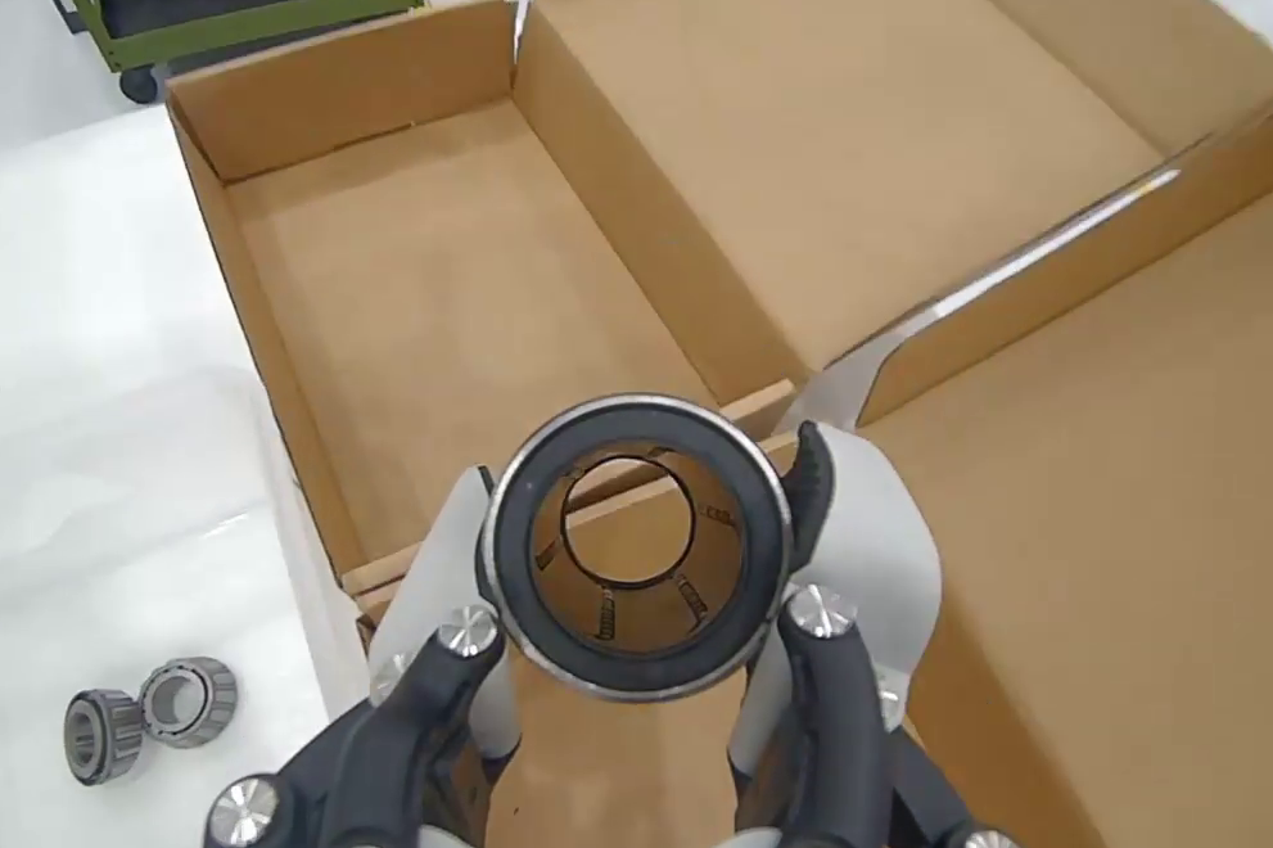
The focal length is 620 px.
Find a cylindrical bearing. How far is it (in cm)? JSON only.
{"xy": [663, 632], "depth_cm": 10.6}
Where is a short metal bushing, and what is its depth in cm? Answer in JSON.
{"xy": [103, 722], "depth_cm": 23.3}
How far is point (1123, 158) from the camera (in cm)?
27.1
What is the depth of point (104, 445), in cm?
22.6
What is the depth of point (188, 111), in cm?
32.9
